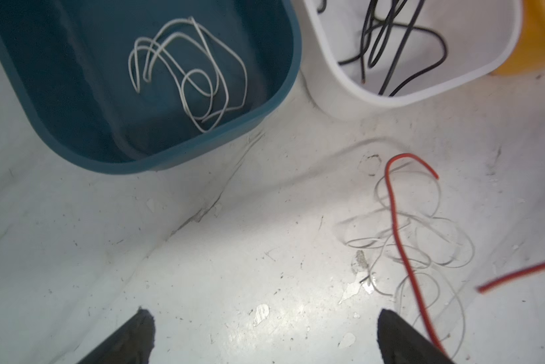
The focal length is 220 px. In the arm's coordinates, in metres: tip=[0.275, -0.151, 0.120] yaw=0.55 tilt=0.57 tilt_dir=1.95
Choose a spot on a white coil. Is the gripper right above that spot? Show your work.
White coil: pixel (196, 68)
Where the gripper would land: (253, 270)
Gap right in the image ≈ -0.050 m
Gap up in the image ≈ 0.162 m
Image right, in the arm's axes = (cos(yaw), sin(yaw)) = (cos(0.55), sin(0.55)) = (0.853, 0.523)
Image up, in the arm's axes = (-sin(yaw), cos(yaw)) = (-0.523, 0.853)
Move = gap right × image right + gap up × image up = -0.050 × (0.853, 0.523) + 0.162 × (-0.523, 0.853) = (-0.127, 0.112) m
Target = tip + move = (0.275, -0.151) + (-0.127, 0.112) = (0.148, -0.039) m
Distance to move = √((-0.127)² + 0.112²) = 0.169 m
Lined up (within 0.02 m)? 0.169 ≥ 0.02, so no
